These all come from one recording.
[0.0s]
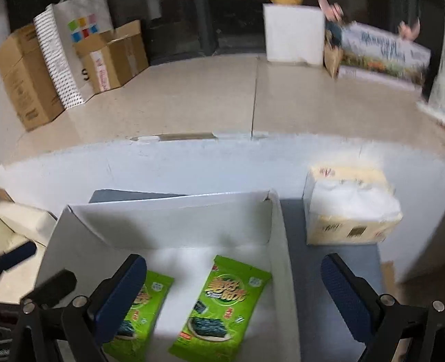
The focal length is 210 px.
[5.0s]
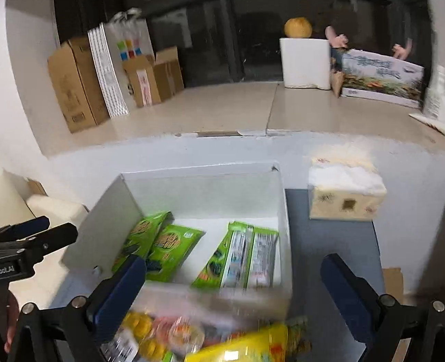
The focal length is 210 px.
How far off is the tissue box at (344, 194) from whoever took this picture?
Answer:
Roughly 0.30 m.
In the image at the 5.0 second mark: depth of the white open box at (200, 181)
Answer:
It's about 0.34 m away.
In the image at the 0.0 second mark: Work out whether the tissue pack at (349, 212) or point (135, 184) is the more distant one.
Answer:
Point (135, 184) sits farther back.
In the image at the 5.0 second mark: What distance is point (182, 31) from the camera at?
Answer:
It's about 0.77 m away.
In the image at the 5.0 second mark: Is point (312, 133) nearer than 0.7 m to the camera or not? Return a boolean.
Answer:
true
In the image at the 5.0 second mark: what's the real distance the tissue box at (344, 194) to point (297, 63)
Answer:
0.50 m or so.
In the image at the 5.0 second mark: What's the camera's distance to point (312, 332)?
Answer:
It's about 0.20 m away.
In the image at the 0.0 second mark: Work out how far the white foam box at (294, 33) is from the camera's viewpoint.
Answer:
Roughly 0.44 m from the viewpoint.
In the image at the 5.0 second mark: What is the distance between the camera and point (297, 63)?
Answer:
Roughly 0.58 m.
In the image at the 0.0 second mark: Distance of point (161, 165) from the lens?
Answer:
It's 0.34 m away.
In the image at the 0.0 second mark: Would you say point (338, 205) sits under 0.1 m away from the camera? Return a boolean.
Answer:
false
